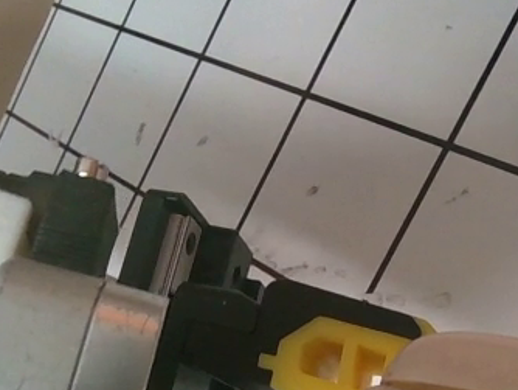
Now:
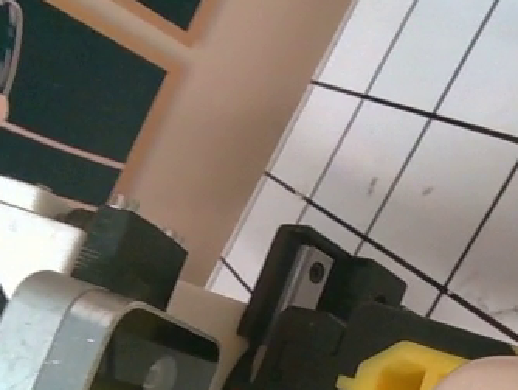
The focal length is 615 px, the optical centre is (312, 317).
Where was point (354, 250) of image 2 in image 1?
[126, 206]
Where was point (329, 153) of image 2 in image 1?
[85, 92]
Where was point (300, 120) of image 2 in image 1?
[44, 51]
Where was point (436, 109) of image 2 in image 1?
[205, 50]
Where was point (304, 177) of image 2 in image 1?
[58, 120]
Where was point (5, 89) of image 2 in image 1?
out of view
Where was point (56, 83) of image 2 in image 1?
out of view
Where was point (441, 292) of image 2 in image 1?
hidden
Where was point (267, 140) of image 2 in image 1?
[4, 72]
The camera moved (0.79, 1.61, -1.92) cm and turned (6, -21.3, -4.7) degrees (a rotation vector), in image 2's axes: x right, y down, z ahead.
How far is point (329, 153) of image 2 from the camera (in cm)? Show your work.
Same point in image 1: (85, 92)
Lens distortion: small
Corrected for the turn = (85, 92) rotated by (-6, 21.3, 4.7) degrees = (341, 166)
Disparity in y = 166 - 153 = 13 px
Pixels from centre = 166 - 317 = -151 px
Depth = (focal length · move down - pixels from centre · move ahead) / disparity = (615 · 1.61 - (-151) · (-1.92)) / 13 = (990.15 - 289.92) / 13 = 700.23 / 13 = 53.9 cm
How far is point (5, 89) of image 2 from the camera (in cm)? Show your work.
Same point in image 1: out of view, so can't triangulate
Depth by eye ≈ 56.7 cm
